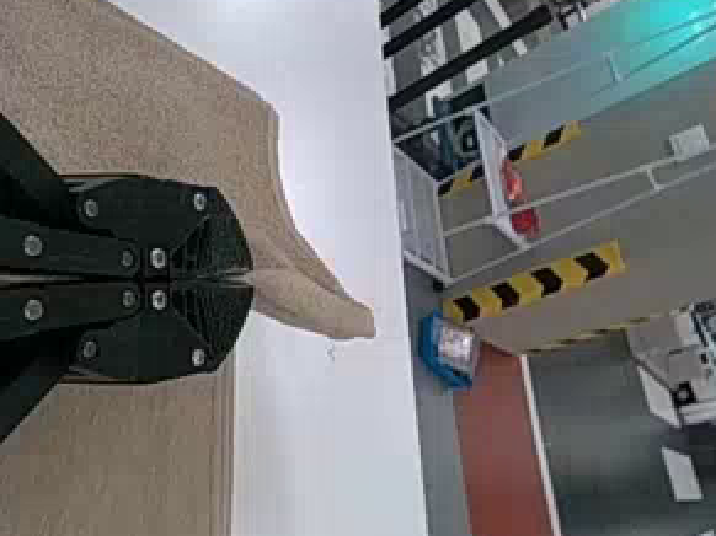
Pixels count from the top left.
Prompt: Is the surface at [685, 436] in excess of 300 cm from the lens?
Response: yep

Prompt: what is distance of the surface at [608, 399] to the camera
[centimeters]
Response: ~439.0 cm

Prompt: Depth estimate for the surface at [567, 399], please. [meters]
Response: ~3.524 m

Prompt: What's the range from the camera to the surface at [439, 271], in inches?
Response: ~90.6 in

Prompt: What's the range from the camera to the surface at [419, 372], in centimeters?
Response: ~207.9 cm

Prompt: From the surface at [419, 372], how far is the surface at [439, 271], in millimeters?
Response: ~466 mm

